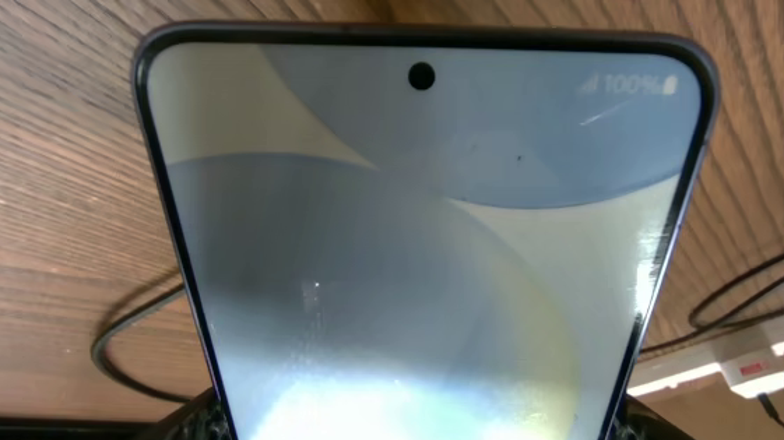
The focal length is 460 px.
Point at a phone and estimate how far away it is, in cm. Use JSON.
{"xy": [426, 179], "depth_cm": 6.2}
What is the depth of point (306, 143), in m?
0.060
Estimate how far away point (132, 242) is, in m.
0.166
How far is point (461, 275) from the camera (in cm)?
6.9
